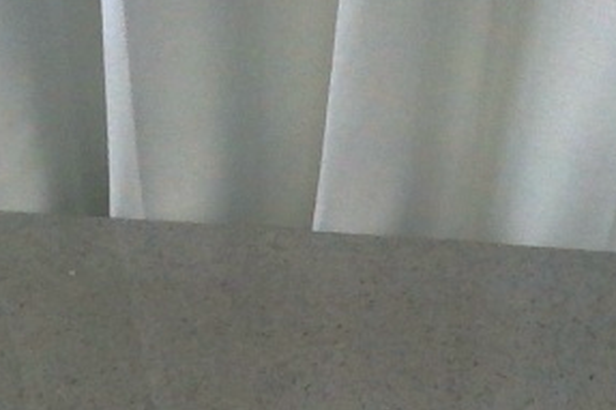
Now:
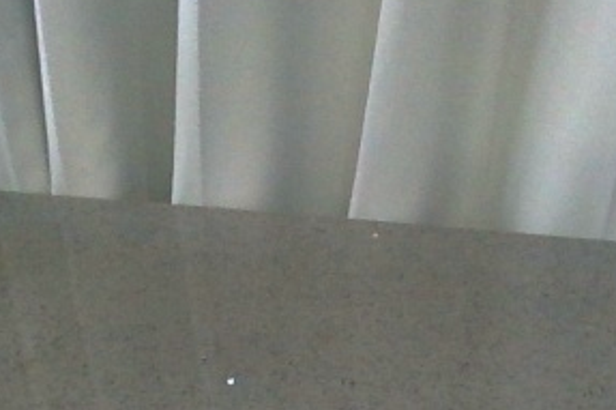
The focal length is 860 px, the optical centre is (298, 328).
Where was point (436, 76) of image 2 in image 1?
[409, 66]
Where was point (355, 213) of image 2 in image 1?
[319, 224]
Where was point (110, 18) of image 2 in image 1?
[23, 5]
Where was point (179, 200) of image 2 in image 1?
[117, 213]
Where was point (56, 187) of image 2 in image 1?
out of view
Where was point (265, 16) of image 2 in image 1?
out of view
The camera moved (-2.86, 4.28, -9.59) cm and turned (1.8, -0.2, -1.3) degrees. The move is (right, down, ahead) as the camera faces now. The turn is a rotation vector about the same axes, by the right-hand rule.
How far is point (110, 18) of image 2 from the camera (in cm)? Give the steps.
Match in image 1: (23, 5)
Lens distortion: small
With the camera's turn undone = (23, 5) rotated by (-1.8, 0.2, 1.3) degrees = (36, 30)
Shift in x = 36 - 110 = -74 px
Pixels from centre = 36 - 298 = -262 px
Depth = (focal length * move right - pixels from centre * move ahead) / shift = (860 * (-2.86) - (-262) * (-9.59)) / (-74) = (-2459.6 - 2512.58) / (-74) = -4972.18 / (-74) = 67.2 cm
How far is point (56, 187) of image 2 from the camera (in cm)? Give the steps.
Match in image 1: out of view, so can't triangulate
Depth ~ 76.7 cm
